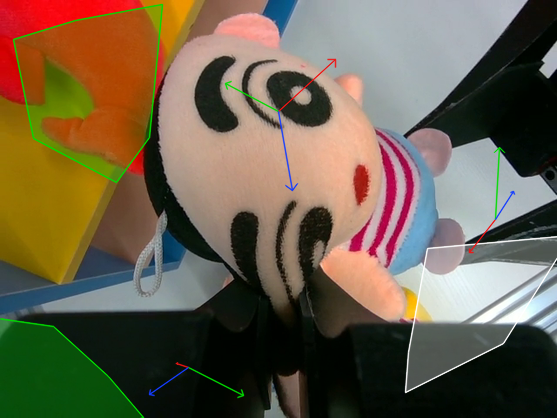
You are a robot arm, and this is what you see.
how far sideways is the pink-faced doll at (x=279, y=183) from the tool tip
Close to 0.2 cm to the left.

